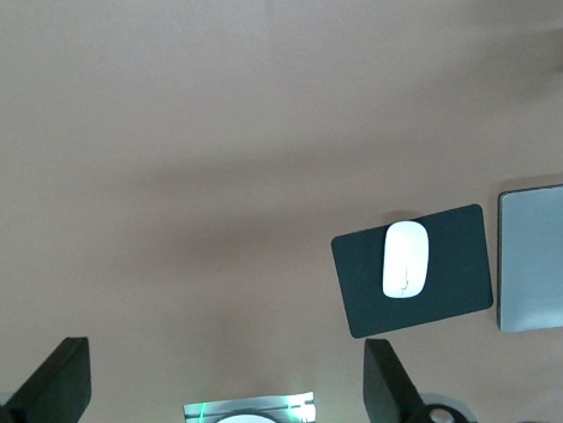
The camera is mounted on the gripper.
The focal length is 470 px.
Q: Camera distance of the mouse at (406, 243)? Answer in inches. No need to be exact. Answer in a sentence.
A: The distance from the camera to the mouse at (406, 243) is 24 in.
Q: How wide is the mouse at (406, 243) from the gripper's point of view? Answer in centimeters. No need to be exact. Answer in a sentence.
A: To grasp the mouse at (406, 243), the gripper must open about 6 cm.
